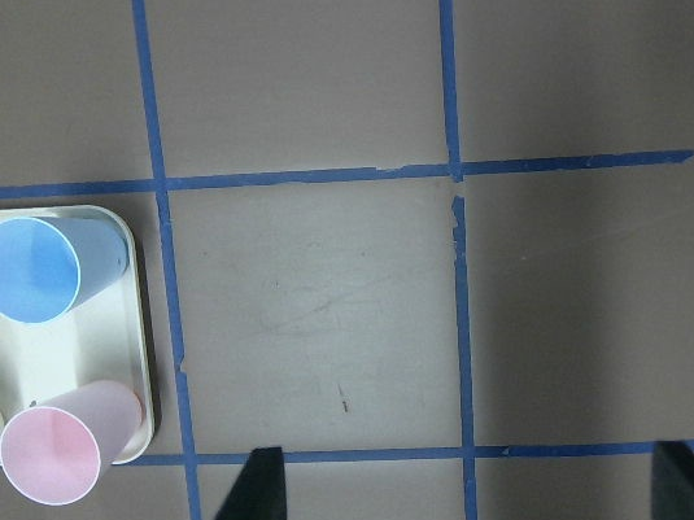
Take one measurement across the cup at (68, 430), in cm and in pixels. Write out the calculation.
True size ≈ 7.3 cm
Edge pixels: (55, 396), (91, 487)
Size in the image = √((91 − 55)² + (487 − 396)²) = 98 px
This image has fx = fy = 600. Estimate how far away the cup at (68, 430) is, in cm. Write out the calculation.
Distance = focal length × true size ÷ size in the image = 600 × 7.3 ÷ 98 = 44.7 cm
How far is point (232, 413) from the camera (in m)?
0.516
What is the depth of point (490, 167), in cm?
47.6
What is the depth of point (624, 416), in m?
0.501
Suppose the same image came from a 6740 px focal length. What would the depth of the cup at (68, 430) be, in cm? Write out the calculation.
Distance = focal length × true size ÷ size in the image = 6740 × 7.3 ÷ 98 = 502.1 cm
